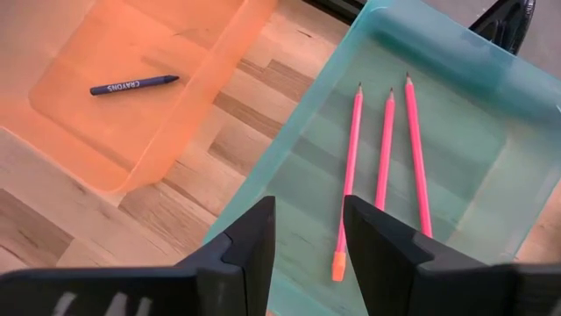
If the mint green bin located at [489, 97] were moved to the right, would it end up farther from the gripper? (Y/N)
Answer:
Y.
To land on the pink pencil located at [339, 258], should the mint green bin located at [489, 97] move up or down on screen?
Answer:
Down.
To get to the pink pencil located at [339, 258] in this view, which way must the mint green bin located at [489, 97] slide, left or right?
Answer:
Left.
